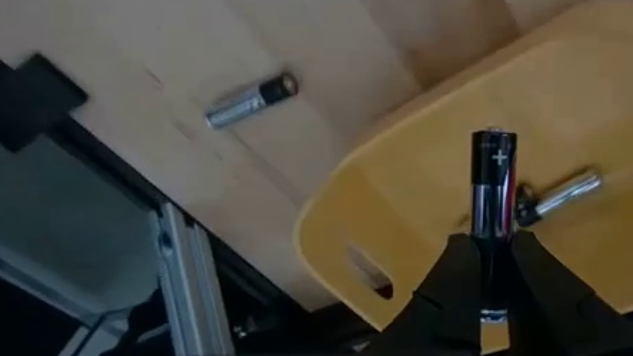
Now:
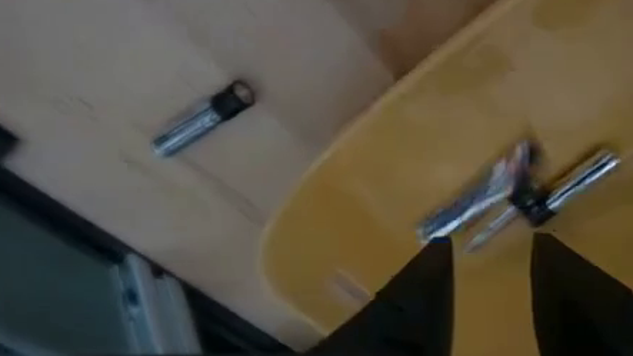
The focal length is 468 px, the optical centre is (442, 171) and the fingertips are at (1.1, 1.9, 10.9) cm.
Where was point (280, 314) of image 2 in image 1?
[296, 273]
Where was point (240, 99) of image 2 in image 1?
[286, 89]
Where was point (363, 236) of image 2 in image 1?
[377, 218]
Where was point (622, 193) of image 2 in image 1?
[599, 209]
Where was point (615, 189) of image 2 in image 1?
[594, 205]
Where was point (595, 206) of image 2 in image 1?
[576, 217]
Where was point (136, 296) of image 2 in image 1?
[170, 240]
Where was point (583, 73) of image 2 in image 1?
[581, 108]
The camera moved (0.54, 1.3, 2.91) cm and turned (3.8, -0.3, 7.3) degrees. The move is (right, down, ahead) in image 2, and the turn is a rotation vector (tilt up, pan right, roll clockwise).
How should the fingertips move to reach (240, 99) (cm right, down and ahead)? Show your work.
Same point in image 1: (286, 89)
Lens distortion: small
With the camera's turn undone = (286, 89) rotated by (-3.8, 0.3, -7.3) degrees = (283, 141)
Parallax in x = 283 − 240 = 43 px
Pixels from centre = 283 − 442 = -159 px
Depth = (focal length × move right − pixels from centre × move ahead) ÷ parallax = (468 × 0.54 − (-159) × 2.91) ÷ 43 = (252.72 − (-462.69)) ÷ 43 = 715.41 ÷ 43 = 16.6 cm
Right of the camera = (x − centre x) × depth ÷ focal length = (240 − 442) × 16.6 ÷ 468 = -7.2 cm
Down from the camera = (y − centre y) × depth ÷ focal length = (99 − 171) × 16.6 ÷ 468 = -2.6 cm
Offset = (right, down, depth) − fingertips = (-7.2, -2.6, 16.6) − (1.1, 1.9, 10.9) = (-8.3, -4.5, 5.7) cm
If I closed now, would that point be between the fingertips? no
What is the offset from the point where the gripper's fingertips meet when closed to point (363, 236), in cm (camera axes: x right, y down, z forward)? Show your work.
Same point in image 1: (377, 218)
Lens distortion: small
With the camera's turn undone = (377, 218) rotated by (-3.8, 0.3, -7.3) degrees = (387, 257)
Parallax in x = 387 − 363 = 24 px
Pixels from centre = 387 − 442 = -55 px
Depth = (focal length × move right − pixels from centre × move ahead) ÷ parallax = (468 × 0.54 − (-55) × 2.91) ÷ 24 = (252.72 − (-160.05)) ÷ 24 = 412.77 ÷ 24 = 17.2 cm
Right of the camera = (x − centre x) × depth ÷ focal length = (363 − 442) × 17.2 ÷ 468 = -2.9 cm
Down from the camera = (y − centre y) × depth ÷ focal length = (236 − 171) × 17.2 ÷ 468 = 2.4 cm
Offset = (right, down, depth) − fingertips = (-2.9, 2.4, 17.2) − (1.1, 1.9, 10.9) = (-4.0, 0.5, 6.3) cm
If I closed now, would that point be between the fingertips? no
